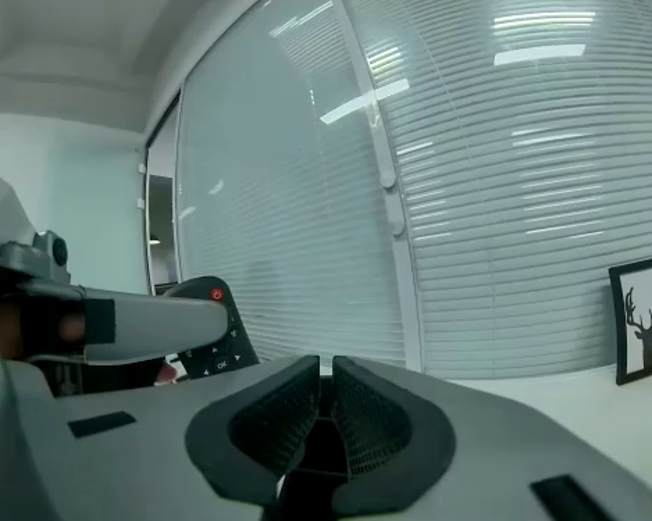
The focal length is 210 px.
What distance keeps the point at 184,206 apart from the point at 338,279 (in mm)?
988

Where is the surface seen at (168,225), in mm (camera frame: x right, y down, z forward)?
(-1678, -368, 1920)

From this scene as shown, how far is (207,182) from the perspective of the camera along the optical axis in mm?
839

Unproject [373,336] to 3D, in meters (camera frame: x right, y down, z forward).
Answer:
(0.114, 0.185, 0.484)

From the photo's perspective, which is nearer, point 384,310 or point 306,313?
point 384,310

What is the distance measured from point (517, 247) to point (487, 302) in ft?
0.39

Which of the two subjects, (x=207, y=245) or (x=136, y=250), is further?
(x=136, y=250)

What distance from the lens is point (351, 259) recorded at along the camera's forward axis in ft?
1.65

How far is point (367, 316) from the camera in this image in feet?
1.60

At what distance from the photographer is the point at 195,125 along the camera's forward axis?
91.9 centimetres

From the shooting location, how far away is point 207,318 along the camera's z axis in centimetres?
10.2

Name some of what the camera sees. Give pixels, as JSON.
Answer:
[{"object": "remote", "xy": [225, 353]}]

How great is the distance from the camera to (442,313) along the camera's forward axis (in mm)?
397

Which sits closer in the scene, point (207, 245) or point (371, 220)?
point (371, 220)

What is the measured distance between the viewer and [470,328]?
36.8 cm

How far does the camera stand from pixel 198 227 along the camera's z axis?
90.8cm

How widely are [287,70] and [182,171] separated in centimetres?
82.2

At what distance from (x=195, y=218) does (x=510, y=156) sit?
1175mm
